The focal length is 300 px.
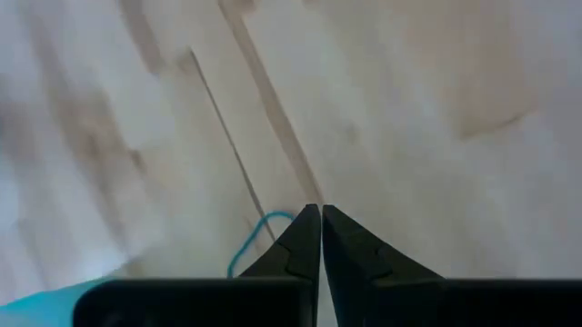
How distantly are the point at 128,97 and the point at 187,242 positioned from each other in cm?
13.3

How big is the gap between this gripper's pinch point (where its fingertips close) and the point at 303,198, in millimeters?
99

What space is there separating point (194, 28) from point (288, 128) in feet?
0.369

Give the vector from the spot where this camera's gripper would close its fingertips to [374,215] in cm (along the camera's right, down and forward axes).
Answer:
(4.3, 1.4, 8.5)

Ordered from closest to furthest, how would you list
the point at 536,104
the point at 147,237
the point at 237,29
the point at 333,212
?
1. the point at 333,212
2. the point at 536,104
3. the point at 237,29
4. the point at 147,237

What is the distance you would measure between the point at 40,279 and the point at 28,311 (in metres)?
0.107

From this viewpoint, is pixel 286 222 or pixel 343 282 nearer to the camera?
pixel 343 282

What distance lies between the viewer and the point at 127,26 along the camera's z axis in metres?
0.248

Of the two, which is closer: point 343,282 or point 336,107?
point 343,282

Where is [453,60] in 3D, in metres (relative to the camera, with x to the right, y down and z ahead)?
(0.098, -0.065, 0.180)

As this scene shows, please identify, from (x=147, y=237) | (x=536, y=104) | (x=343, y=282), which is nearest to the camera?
(x=343, y=282)

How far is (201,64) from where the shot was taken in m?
0.229

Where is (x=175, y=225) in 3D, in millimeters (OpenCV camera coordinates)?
(-97, 49, 239)

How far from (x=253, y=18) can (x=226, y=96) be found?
6.0cm

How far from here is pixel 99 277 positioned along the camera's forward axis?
0.860 ft

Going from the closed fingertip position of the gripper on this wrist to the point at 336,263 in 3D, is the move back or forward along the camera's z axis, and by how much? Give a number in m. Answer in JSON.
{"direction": "back", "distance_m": 0.028}

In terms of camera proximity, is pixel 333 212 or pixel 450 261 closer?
pixel 333 212

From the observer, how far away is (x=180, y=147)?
23.6cm

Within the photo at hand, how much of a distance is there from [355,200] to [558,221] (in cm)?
11.5

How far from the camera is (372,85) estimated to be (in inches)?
7.63

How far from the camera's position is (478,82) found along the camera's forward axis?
17.6 cm

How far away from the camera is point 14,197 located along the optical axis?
0.291 meters

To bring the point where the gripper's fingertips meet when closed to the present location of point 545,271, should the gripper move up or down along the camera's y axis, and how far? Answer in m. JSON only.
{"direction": "down", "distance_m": 0.042}

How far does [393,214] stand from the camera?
0.192 m

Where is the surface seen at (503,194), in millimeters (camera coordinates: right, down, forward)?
(125, 17, 174)

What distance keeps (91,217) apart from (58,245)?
0.050 metres

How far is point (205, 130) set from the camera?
0.753ft
